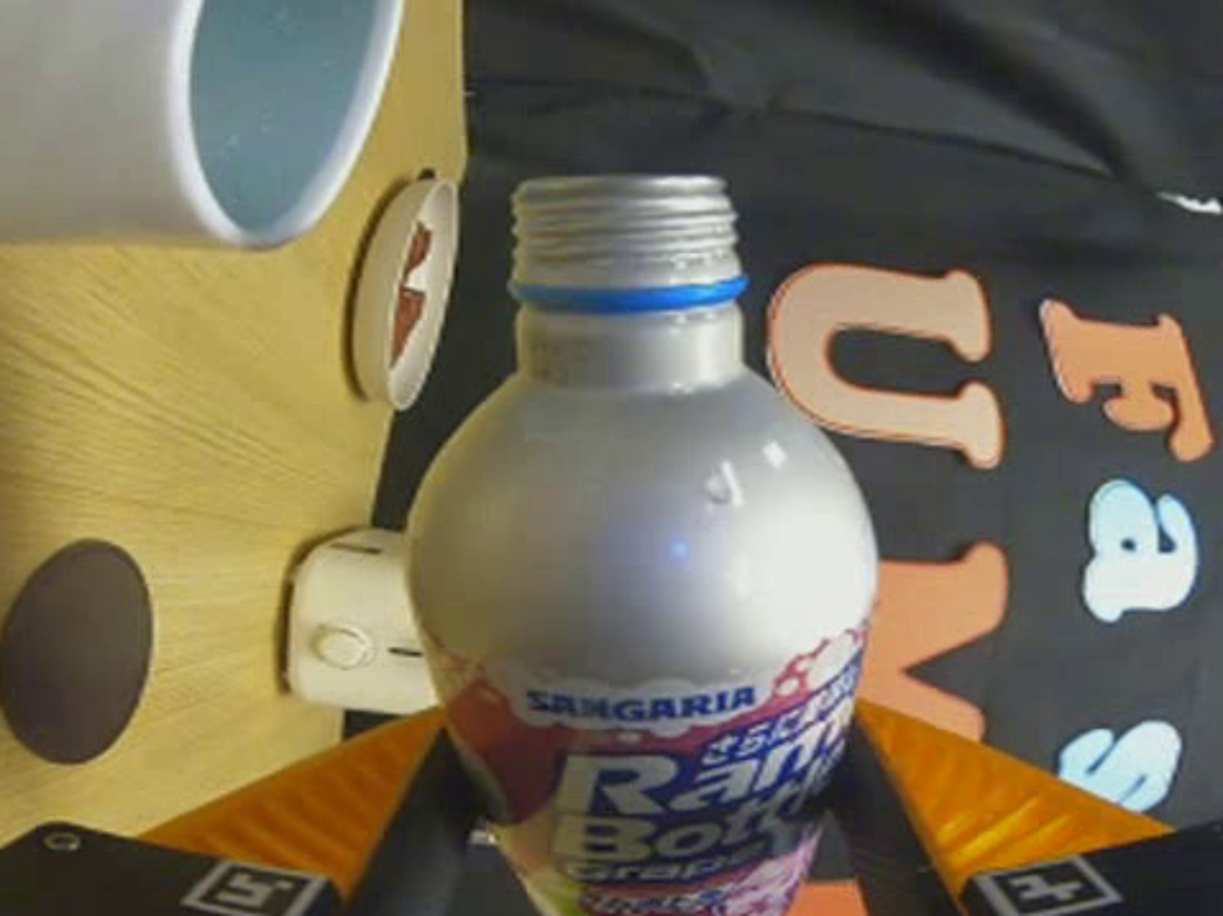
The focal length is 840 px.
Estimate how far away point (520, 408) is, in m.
0.098
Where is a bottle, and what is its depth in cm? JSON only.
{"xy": [638, 530], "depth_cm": 8.9}
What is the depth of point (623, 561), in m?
0.089
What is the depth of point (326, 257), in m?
0.437
